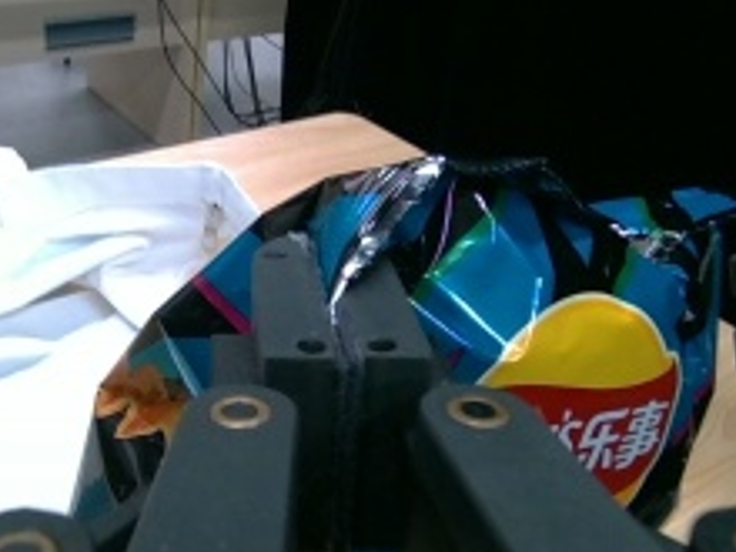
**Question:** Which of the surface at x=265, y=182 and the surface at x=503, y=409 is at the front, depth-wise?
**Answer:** The surface at x=503, y=409.

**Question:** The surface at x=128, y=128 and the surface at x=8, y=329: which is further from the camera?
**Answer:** The surface at x=128, y=128.

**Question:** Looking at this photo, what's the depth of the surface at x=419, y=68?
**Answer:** Around 1698 mm.

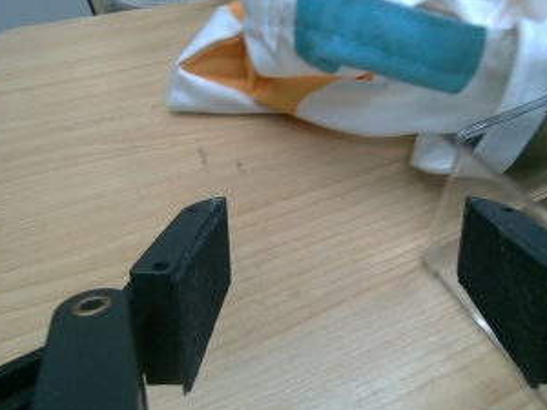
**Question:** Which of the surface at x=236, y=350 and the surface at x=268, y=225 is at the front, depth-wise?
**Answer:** The surface at x=236, y=350.

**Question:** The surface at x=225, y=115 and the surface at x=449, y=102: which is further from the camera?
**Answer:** The surface at x=225, y=115.

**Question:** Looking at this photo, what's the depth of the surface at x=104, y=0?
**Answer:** Around 1287 mm.

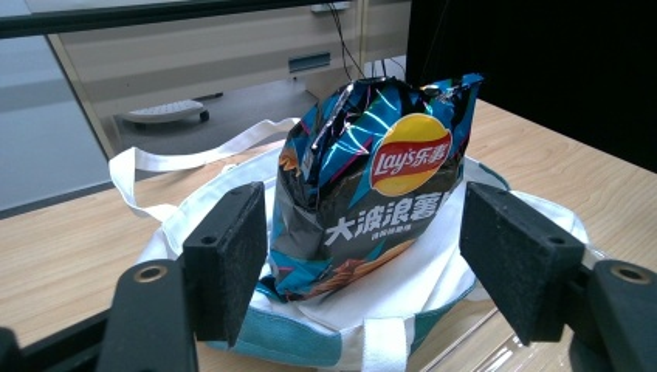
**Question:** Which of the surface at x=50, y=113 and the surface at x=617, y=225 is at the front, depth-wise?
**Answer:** The surface at x=617, y=225.

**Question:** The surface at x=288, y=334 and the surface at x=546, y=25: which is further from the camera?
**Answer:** The surface at x=546, y=25.

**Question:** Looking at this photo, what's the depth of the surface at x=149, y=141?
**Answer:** Around 1731 mm.

